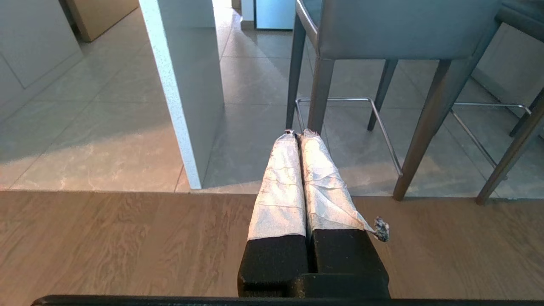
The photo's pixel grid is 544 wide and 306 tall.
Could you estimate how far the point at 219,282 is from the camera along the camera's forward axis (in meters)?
0.769

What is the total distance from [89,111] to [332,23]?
1.299 meters

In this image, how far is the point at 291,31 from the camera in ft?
7.276

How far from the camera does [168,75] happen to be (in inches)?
27.56

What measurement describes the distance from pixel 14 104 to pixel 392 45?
5.546 ft

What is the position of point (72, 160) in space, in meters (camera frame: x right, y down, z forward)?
(-0.805, 0.018, 1.103)

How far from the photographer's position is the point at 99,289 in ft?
2.467

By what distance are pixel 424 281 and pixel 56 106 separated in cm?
175.0

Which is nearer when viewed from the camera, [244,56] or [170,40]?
[170,40]

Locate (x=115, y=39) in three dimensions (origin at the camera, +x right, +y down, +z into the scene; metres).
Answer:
(-1.178, -0.875, 2.058)

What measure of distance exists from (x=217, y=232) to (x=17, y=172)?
2.756 ft

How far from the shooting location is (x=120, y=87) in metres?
1.546

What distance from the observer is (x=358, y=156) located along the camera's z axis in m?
1.157

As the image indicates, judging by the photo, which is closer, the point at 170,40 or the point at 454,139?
the point at 170,40

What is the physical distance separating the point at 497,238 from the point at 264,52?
1.622m

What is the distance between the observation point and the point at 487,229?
910 millimetres

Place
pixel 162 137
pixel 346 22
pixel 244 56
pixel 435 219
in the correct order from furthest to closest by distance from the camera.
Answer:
pixel 244 56 → pixel 162 137 → pixel 435 219 → pixel 346 22

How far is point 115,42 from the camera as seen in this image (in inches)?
79.44

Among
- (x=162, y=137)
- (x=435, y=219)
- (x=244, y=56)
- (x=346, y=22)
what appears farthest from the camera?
(x=244, y=56)

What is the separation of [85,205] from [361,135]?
113.1 cm

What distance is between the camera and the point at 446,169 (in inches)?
43.80

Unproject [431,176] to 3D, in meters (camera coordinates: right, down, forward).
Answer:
(0.624, 0.081, 1.083)

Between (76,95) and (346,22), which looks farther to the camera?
(76,95)
